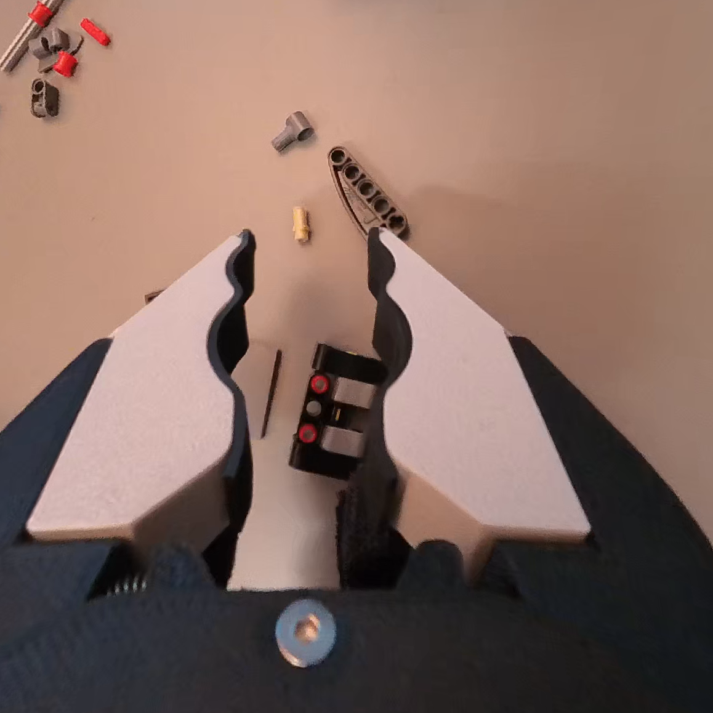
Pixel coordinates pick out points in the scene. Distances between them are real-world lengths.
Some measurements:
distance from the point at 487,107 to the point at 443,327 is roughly 11.0 cm
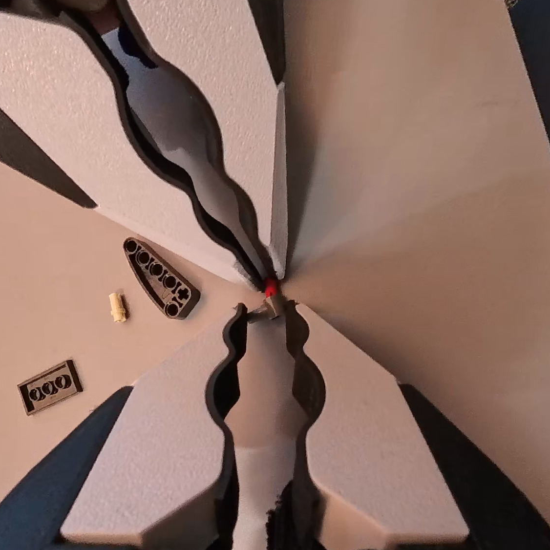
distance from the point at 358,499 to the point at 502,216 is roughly 11.6 cm
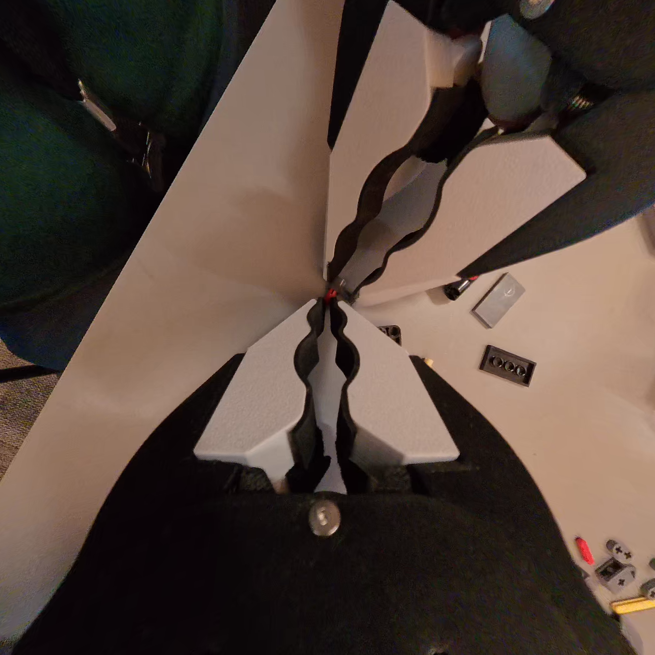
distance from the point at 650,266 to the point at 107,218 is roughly 33.8 cm
